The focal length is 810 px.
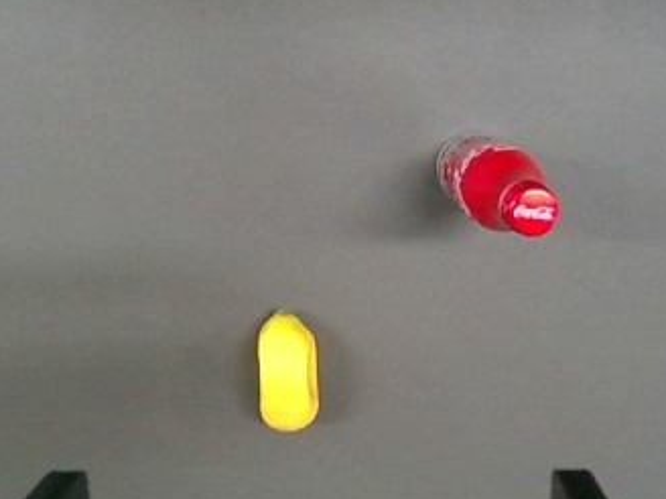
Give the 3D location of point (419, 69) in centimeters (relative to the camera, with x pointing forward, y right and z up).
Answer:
(57.8, 6.3, 13.1)

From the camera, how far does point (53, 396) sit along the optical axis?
24.96 inches

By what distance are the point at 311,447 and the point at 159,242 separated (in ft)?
0.661

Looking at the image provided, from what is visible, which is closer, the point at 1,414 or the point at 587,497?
the point at 587,497

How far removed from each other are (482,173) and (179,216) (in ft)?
0.773

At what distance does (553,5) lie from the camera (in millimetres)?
570

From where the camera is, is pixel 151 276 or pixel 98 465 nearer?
pixel 151 276

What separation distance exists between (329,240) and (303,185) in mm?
46

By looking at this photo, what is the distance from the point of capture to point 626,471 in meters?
0.663

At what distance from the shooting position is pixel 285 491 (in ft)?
2.152

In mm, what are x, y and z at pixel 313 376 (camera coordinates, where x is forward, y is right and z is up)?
(603, -14, -94)

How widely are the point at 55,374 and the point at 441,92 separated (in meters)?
0.361

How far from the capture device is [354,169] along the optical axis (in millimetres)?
592

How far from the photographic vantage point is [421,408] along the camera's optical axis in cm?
63.9

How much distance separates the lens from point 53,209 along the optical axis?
1.959ft

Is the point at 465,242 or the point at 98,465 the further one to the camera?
the point at 98,465

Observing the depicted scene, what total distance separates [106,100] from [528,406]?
39.9 centimetres

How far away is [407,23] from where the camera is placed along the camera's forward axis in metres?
0.570

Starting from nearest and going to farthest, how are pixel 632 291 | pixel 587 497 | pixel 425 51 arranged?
1. pixel 587 497
2. pixel 425 51
3. pixel 632 291

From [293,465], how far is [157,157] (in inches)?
10.42

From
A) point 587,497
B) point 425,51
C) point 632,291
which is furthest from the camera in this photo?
point 632,291

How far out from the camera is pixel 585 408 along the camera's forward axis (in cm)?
64.3

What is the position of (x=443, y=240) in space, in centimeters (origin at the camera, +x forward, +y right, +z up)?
(60.7, 8.4, 0.7)
